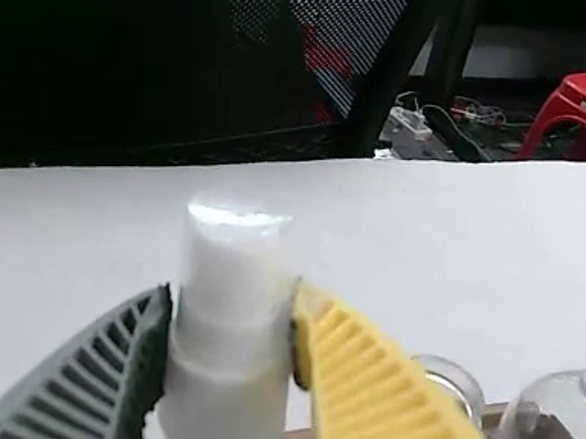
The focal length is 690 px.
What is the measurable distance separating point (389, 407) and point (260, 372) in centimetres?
3.1

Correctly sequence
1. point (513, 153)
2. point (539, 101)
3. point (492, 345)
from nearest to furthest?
point (492, 345) → point (513, 153) → point (539, 101)

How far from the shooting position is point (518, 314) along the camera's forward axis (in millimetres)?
355

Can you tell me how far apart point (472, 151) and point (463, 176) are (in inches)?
63.29

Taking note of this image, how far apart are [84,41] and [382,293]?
0.957ft

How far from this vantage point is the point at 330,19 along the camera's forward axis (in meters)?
0.54

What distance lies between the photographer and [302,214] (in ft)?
1.30

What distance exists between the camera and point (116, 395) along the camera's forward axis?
0.10 metres

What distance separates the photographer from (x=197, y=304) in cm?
11.9

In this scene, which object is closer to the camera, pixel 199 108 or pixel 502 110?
pixel 199 108

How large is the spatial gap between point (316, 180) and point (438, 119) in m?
1.82

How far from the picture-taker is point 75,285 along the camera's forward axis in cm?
31.8

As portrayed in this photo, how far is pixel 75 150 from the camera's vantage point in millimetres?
561

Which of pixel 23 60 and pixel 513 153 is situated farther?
pixel 513 153

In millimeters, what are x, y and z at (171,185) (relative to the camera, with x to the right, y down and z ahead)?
(-71, -20, 398)

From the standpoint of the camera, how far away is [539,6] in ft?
6.99

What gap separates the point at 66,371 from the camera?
9.9 centimetres

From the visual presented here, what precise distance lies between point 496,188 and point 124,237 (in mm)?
242

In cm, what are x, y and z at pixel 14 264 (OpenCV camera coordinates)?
(-13.2, 2.2, 32.3)

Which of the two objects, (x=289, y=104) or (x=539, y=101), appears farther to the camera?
(x=539, y=101)

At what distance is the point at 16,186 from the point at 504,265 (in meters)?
0.27

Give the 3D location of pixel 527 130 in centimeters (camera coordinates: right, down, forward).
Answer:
(73.7, -28.4, 222.1)

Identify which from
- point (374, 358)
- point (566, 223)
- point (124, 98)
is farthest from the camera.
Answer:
point (124, 98)
